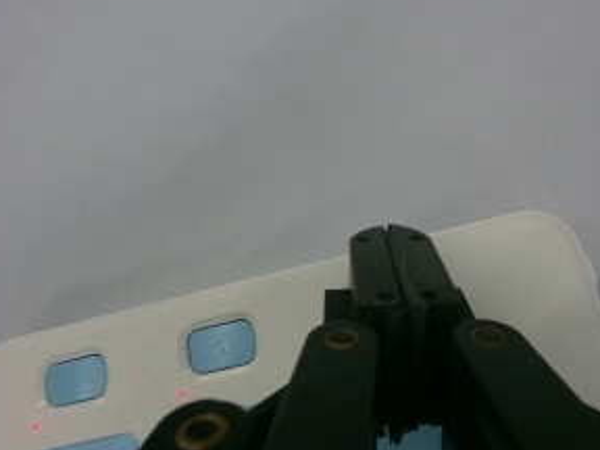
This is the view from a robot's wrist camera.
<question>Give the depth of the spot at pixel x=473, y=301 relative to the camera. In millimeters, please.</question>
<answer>103 millimeters.</answer>
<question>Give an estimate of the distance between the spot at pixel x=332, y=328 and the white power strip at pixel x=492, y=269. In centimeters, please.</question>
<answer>5.2 centimeters.</answer>
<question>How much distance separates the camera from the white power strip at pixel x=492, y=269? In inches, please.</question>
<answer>4.1 inches.</answer>
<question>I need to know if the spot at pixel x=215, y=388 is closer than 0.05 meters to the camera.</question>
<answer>No.</answer>
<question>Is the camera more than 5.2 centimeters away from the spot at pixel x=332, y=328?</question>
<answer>Yes.</answer>
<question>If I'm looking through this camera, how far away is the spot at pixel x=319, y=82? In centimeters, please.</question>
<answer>16.1 centimeters.</answer>
